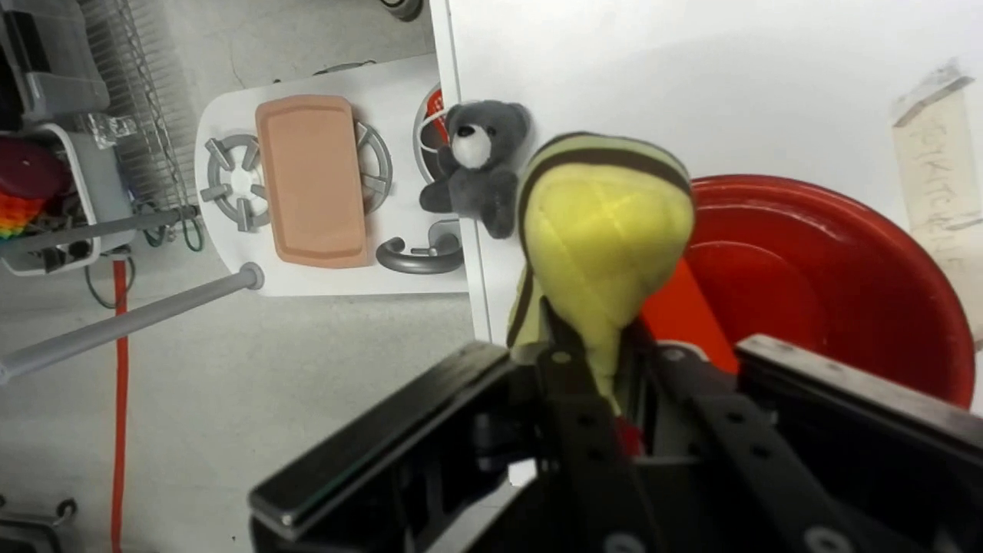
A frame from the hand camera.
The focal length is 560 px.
[request] Consider the flat salmon-pink tray at <311, 184>. Is the small grey plush bear to its right or its left in the image? Return JSON.
[reply] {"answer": "right"}
[request] From the camera's point of view, does the flat salmon-pink tray at <311, 184> need to move closer or farther to get to the small grey plush bear? Return JSON.
[reply] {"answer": "closer"}
